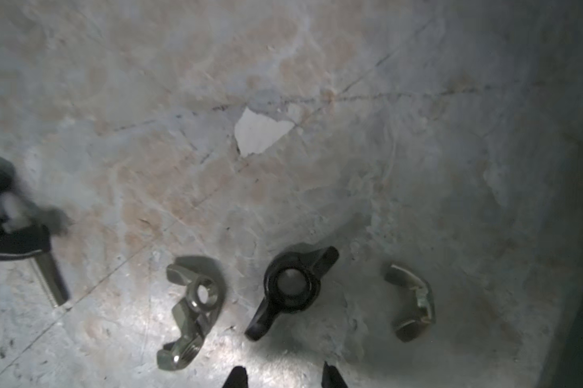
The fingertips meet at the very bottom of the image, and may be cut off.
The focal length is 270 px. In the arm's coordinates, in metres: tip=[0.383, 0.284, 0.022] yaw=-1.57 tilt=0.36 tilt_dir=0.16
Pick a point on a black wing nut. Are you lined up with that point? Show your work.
Black wing nut: pixel (293, 288)
Where the gripper would land: (278, 358)
Offset right in the image ≈ 0.005 m
Offset up in the image ≈ 0.028 m
Image right, in the arm's axes = (cos(yaw), sin(yaw)) = (cos(-1.57), sin(-1.57)) = (0.001, -1.000)
Image up, in the arm's axes = (-sin(yaw), cos(yaw)) = (1.000, 0.001)
Move = offset right * image right + offset up * image up = 0.005 * (0.001, -1.000) + 0.028 * (1.000, 0.001) = (0.028, -0.005) m
Goal = tip + move = (0.383, 0.284) + (0.028, -0.005) = (0.411, 0.279) m
Distance to move = sqrt(0.028^2 + (-0.005)^2) = 0.028 m
Lined up (within 0.02 m)? 0.028 >= 0.02, so no
